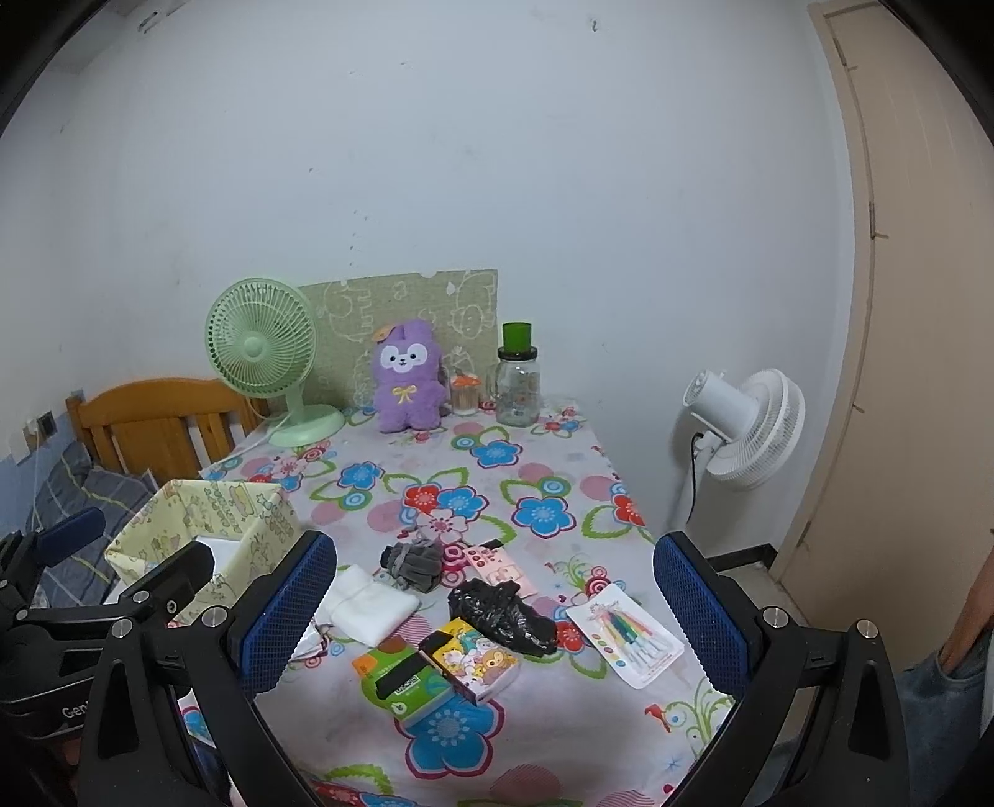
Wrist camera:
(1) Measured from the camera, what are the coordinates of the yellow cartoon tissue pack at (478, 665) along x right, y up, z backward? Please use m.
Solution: (-0.013, -0.192, -0.262)
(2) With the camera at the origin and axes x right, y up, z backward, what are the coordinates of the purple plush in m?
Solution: (-0.155, 0.053, -0.683)
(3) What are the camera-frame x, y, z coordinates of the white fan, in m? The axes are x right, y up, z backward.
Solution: (0.535, 0.002, -0.659)
